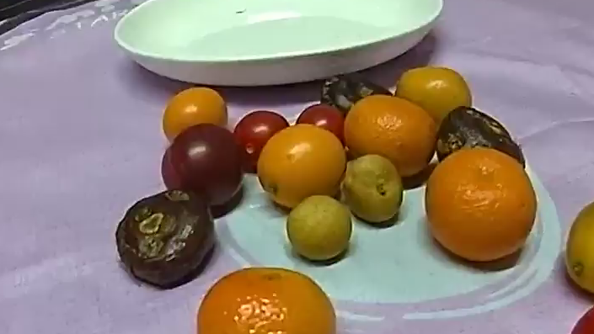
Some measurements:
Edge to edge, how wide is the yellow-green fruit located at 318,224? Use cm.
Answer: The yellow-green fruit located at 318,224: about 2.5 cm.
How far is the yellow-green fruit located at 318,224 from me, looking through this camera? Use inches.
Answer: That's 7.7 in.
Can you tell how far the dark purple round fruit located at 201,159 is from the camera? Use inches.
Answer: Maybe 8.9 in.
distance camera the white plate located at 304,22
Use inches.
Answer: 16.3 in or so.
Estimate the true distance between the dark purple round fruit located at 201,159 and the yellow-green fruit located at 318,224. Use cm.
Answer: It's about 6.3 cm.
